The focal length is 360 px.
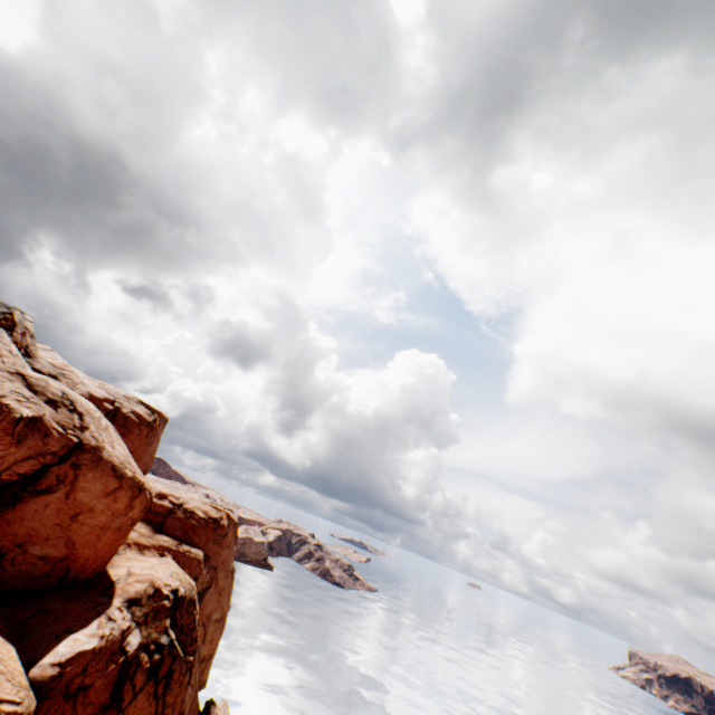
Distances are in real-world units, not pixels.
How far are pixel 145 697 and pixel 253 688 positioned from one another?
3448cm

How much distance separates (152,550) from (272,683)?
1211 inches

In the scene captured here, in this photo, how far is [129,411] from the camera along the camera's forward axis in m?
35.9

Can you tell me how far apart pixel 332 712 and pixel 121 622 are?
43.5 m

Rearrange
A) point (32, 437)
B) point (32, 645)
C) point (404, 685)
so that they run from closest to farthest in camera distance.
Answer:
point (32, 645), point (32, 437), point (404, 685)

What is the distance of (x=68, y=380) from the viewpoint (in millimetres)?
31406

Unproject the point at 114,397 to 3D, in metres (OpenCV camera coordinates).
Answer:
(-24.36, 3.98, 35.84)

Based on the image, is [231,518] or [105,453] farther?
[231,518]

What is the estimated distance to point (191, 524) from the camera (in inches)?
1774

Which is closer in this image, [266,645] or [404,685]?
[266,645]

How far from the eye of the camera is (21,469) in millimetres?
22797

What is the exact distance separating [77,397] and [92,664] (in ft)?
59.8

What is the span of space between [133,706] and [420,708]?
59.5 metres

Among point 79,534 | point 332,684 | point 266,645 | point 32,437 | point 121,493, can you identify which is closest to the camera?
point 32,437

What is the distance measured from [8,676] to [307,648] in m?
65.6

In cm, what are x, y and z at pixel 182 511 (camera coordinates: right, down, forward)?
(-2213, 1944, 4525)

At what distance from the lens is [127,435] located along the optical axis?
34969 mm

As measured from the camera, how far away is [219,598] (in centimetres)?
4688

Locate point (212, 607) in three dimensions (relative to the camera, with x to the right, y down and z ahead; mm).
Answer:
(-18401, 31757, 45469)

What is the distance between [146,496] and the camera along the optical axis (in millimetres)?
30344

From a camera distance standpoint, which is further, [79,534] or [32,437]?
[79,534]

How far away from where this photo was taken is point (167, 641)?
25.4 m

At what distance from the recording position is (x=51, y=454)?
79.1 ft
